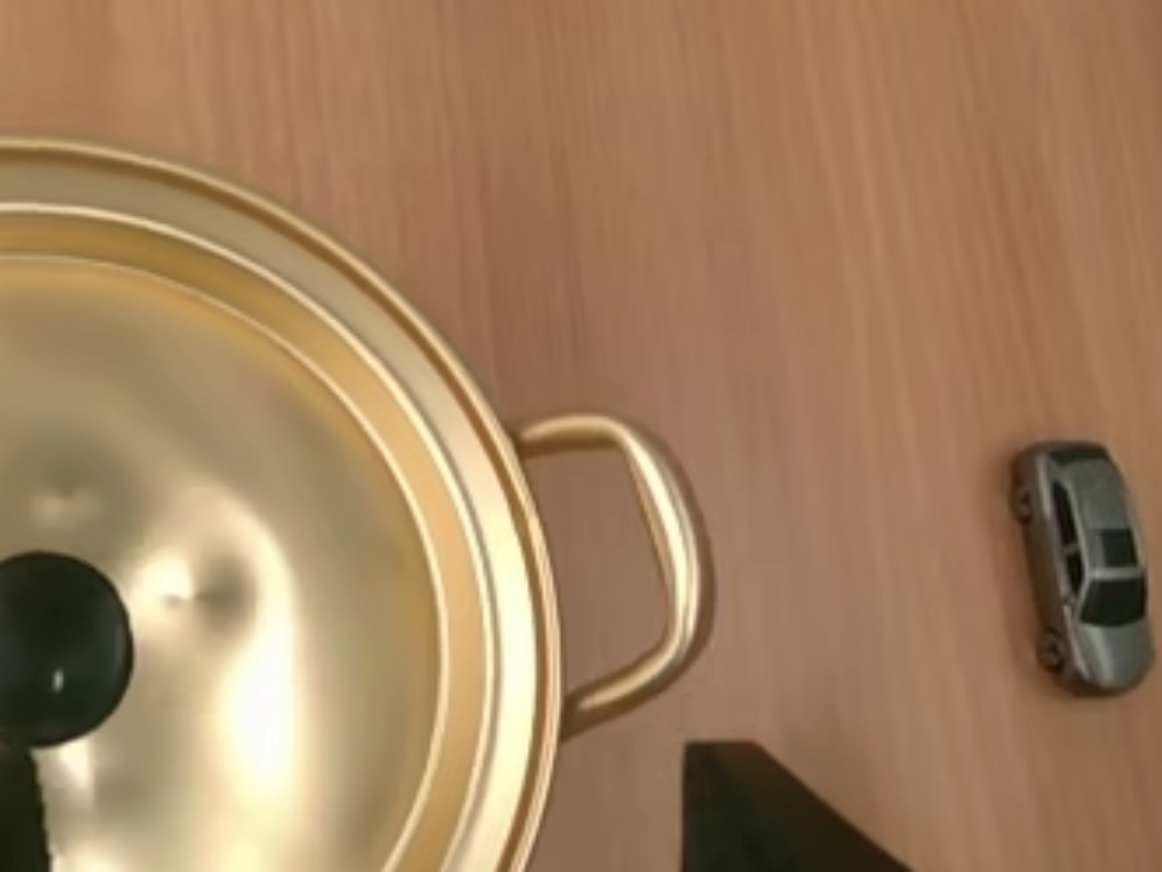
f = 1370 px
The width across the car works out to 29mm.
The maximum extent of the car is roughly 64mm.
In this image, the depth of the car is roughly 348mm.
